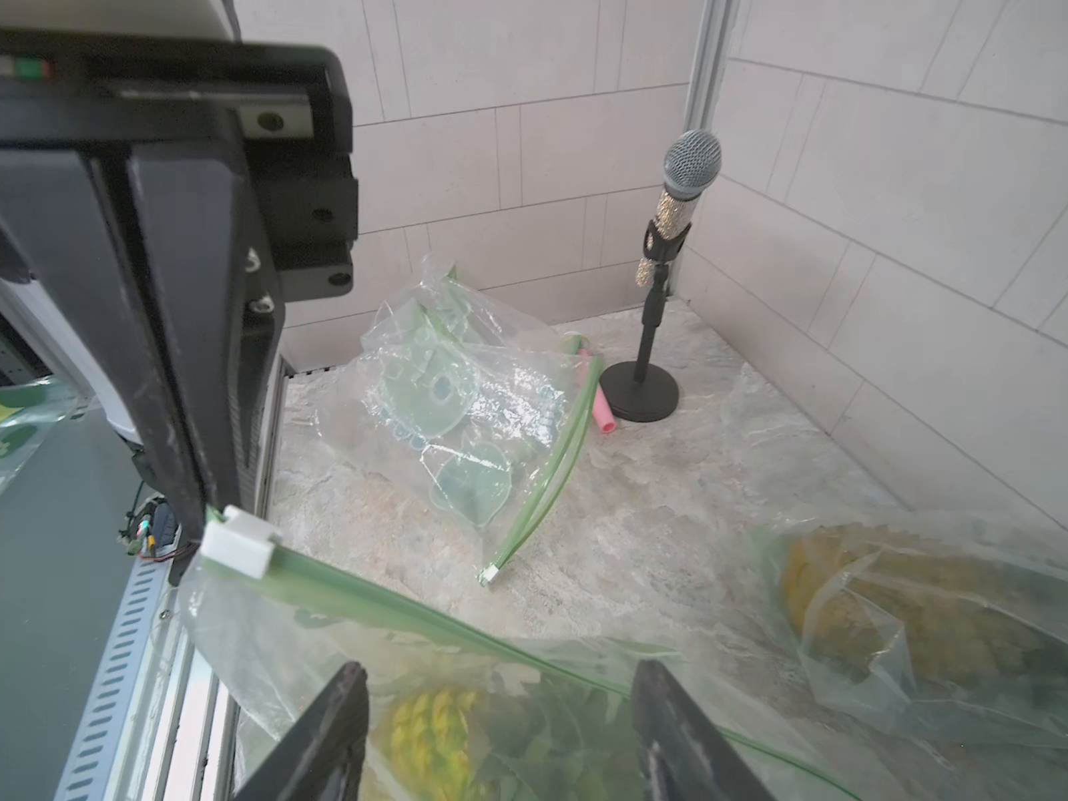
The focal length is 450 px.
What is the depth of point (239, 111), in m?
0.115
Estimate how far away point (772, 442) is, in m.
0.586
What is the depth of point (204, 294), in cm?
10.4
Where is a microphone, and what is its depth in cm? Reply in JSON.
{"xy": [639, 388], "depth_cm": 65.0}
